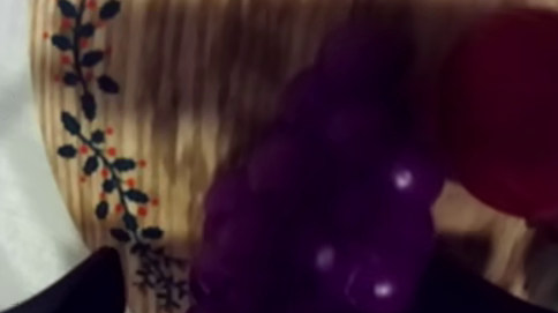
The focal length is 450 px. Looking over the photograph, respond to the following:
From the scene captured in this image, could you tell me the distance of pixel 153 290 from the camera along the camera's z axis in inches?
6.25

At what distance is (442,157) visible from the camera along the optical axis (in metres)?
0.099

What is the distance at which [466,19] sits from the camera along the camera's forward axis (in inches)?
4.53

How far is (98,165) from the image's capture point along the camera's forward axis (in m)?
0.146

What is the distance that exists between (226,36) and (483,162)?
3.14 inches

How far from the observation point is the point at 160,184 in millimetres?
146

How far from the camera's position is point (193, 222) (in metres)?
0.148

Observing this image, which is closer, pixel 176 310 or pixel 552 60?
pixel 552 60

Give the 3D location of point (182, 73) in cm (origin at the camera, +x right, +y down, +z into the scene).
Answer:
(-3.0, -2.6, 13.4)

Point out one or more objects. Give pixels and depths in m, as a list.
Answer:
- small red fruit (534, 109): 0.085 m

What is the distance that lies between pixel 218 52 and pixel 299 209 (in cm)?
5.8

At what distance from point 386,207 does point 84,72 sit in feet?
0.339

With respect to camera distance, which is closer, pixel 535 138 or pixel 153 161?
pixel 535 138

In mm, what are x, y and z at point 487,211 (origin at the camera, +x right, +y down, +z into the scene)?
(69, 18, 135)

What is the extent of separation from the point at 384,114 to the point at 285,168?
25 millimetres

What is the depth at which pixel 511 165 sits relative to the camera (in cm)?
9.1

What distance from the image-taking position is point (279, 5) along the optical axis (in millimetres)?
123
